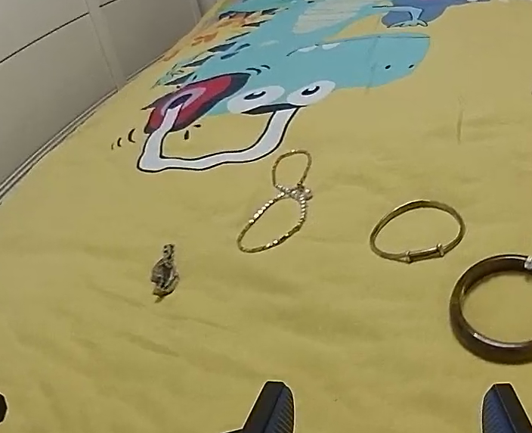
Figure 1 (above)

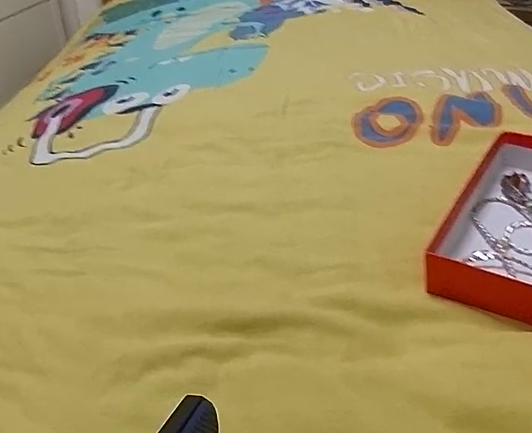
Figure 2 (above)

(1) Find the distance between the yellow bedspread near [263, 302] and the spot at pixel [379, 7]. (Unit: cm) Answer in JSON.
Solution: {"estimate_cm": 102.5}
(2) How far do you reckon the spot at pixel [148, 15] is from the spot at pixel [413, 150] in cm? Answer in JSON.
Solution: {"estimate_cm": 131.6}
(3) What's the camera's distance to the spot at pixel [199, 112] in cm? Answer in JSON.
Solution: {"estimate_cm": 64.8}
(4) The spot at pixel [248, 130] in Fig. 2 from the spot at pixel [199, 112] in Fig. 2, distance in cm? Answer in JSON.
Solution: {"estimate_cm": 11.5}
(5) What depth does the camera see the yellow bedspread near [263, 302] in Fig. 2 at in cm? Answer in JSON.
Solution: {"estimate_cm": 33.5}
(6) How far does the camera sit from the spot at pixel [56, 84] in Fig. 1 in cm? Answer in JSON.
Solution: {"estimate_cm": 135.4}
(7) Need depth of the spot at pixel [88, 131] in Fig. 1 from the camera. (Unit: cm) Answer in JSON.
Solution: {"estimate_cm": 90.6}
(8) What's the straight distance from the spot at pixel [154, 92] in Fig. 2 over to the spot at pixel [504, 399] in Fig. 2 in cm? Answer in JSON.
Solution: {"estimate_cm": 72.4}
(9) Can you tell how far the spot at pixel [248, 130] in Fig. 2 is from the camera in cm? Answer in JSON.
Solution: {"estimate_cm": 57.1}
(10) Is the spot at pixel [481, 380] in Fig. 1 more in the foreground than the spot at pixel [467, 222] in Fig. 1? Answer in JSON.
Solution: {"estimate": true}
